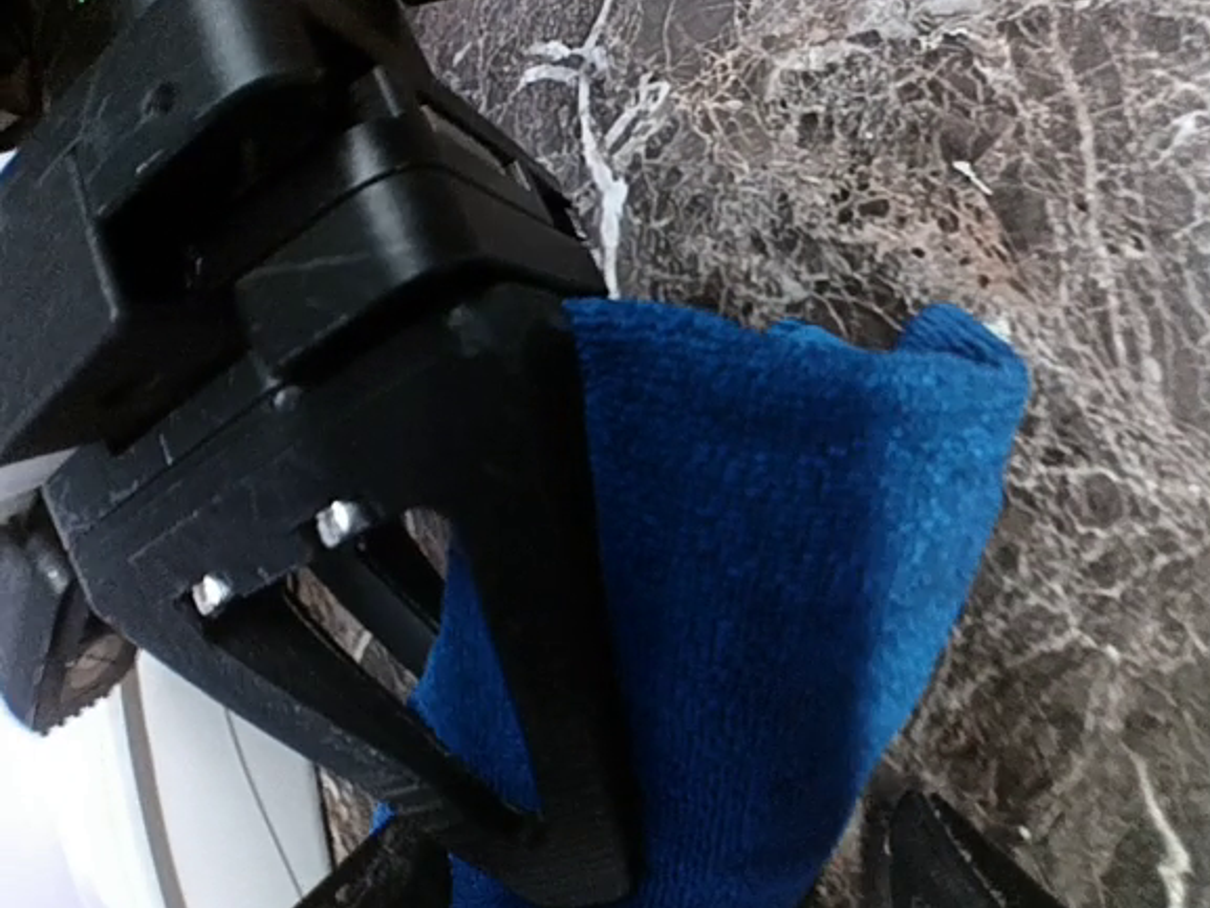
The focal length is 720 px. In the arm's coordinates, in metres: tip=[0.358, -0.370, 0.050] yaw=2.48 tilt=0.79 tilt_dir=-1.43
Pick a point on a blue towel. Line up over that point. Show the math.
Blue towel: at (800, 485)
Spot straight below the gripper: (670, 842)
Offset right in the image ≈ 0.028 m
Offset up in the image ≈ 0.049 m
Image right, in the arm's axes = (cos(yaw), sin(yaw)) = (cos(2.48), sin(2.48)) = (-0.789, 0.614)
Image up, in the arm's axes = (-sin(yaw), cos(yaw)) = (-0.614, -0.789)
Move = offset right × image right + offset up × image up = 0.028 × (-0.789, 0.614) + 0.049 × (-0.614, -0.789) = (-0.052, -0.021) m
Target = tip + move = (0.358, -0.370) + (-0.052, -0.021) = (0.306, -0.391) m
Distance to move = √((-0.052)² + (-0.021)²) = 0.056 m
Lined up already (within 0.02 m)? 0.056 ≥ 0.02, so no
